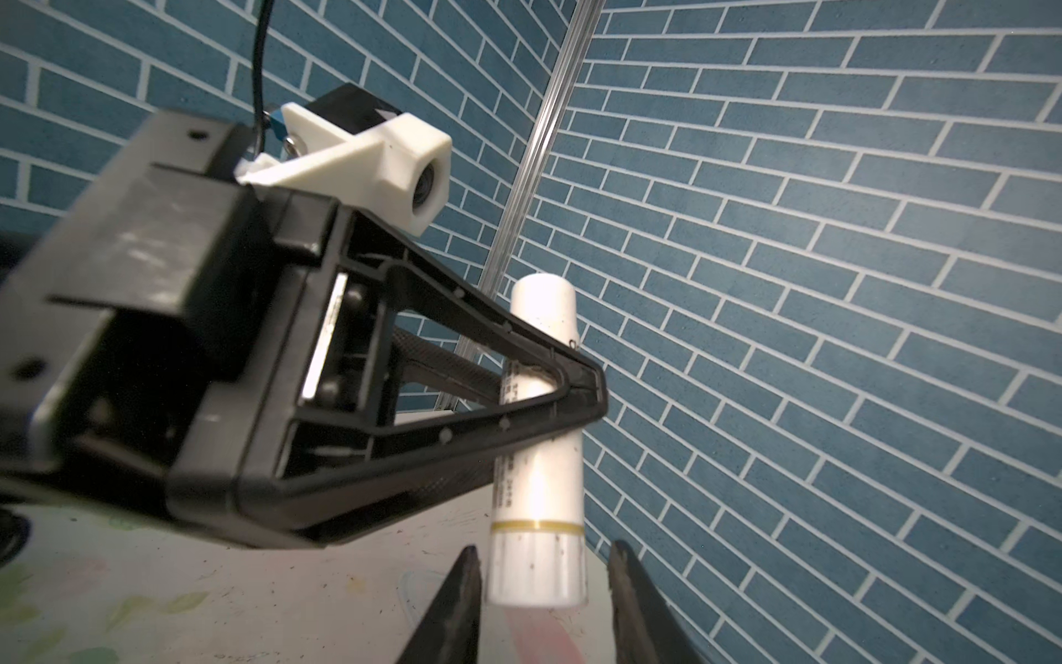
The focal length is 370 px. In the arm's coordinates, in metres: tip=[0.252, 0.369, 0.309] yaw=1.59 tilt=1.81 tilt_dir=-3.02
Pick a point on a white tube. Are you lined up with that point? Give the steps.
White tube: at (541, 472)
Spot straight below the gripper: (536, 562)
Offset right in the image ≈ -0.007 m
Offset up in the image ≈ 0.004 m
Image right, in the arm's axes = (cos(yaw), sin(yaw)) = (cos(1.59), sin(1.59)) = (-0.019, 1.000)
Image up, in the arm's axes = (-sin(yaw), cos(yaw)) = (-1.000, -0.019)
Move = offset right · image right + offset up · image up = -0.007 · (-0.019, 1.000) + 0.004 · (-1.000, -0.019) = (-0.004, -0.007) m
Target = tip + move = (0.252, 0.369) + (-0.004, -0.007) = (0.248, 0.362) m
Length of the move = √((-0.004)² + (-0.007)²) = 0.008 m
Lined up (within 0.02 m)? 0.008 < 0.02, so yes
